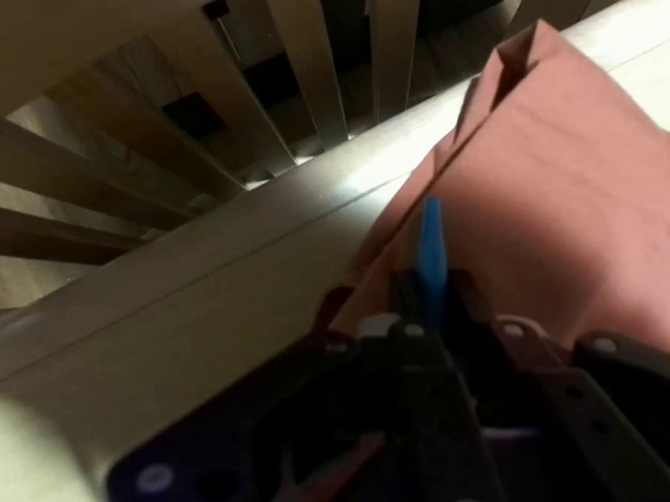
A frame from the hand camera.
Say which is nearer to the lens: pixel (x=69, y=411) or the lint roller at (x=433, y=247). the lint roller at (x=433, y=247)
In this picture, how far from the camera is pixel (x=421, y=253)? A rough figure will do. 0.16m
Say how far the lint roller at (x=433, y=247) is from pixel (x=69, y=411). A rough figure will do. 0.18m
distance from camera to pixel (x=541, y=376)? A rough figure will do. 0.10m
